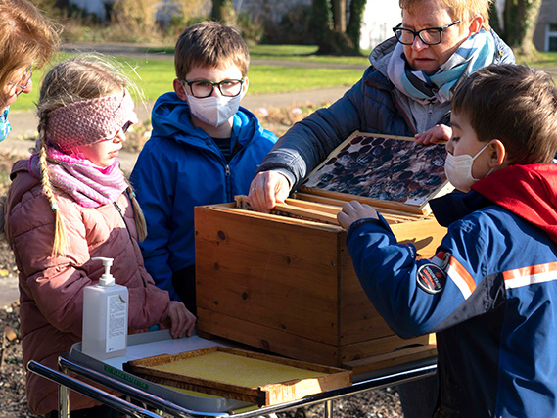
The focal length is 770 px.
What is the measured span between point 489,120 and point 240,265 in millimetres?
882

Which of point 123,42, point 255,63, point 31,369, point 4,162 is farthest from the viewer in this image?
point 123,42

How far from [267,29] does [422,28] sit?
35702 mm

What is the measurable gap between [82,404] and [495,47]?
1860 mm

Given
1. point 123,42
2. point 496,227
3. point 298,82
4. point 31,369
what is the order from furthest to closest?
point 123,42, point 298,82, point 31,369, point 496,227

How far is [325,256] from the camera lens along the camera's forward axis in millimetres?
2147

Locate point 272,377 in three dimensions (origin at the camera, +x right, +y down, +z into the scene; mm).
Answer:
(-16, 458, 2090)

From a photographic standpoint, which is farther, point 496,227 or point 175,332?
point 175,332

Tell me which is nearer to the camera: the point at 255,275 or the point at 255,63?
the point at 255,275

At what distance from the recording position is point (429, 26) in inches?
100

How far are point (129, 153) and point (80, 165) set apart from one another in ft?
23.7

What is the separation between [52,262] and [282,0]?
36.4 m

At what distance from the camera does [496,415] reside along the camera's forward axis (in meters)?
1.94

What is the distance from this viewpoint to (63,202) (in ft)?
8.07

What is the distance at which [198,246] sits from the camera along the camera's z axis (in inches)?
99.5

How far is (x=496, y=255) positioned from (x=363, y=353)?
1.87 ft

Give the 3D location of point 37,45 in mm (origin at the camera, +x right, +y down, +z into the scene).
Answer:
(-725, -492, 2308)

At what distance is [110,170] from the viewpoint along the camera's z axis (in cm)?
260

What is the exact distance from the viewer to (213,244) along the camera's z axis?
2.47 meters

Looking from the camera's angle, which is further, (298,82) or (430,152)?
(298,82)

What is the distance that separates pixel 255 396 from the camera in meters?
1.93

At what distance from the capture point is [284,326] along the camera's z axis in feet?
7.59

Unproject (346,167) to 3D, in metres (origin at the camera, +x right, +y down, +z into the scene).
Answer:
(0.24, -0.14, 2.69)
